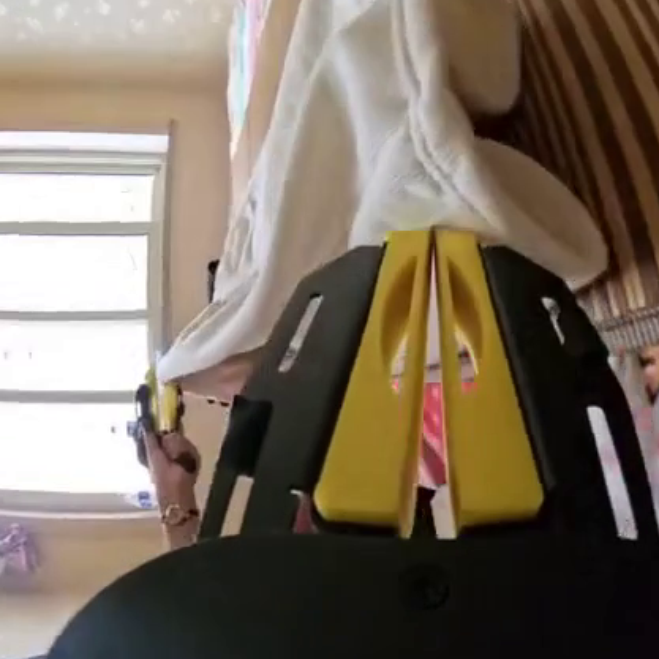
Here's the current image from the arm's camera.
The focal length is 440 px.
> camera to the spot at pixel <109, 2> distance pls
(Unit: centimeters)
150.9 centimeters.
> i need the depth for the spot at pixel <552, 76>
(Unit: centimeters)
15.3 centimeters.
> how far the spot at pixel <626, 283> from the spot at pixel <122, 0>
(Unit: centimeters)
220.8 centimeters.
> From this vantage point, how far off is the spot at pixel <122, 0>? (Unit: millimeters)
1510 millimeters.
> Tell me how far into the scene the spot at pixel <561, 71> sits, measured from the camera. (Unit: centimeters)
14.7 centimeters.
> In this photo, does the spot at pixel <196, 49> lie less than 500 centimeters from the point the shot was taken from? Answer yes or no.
Yes.
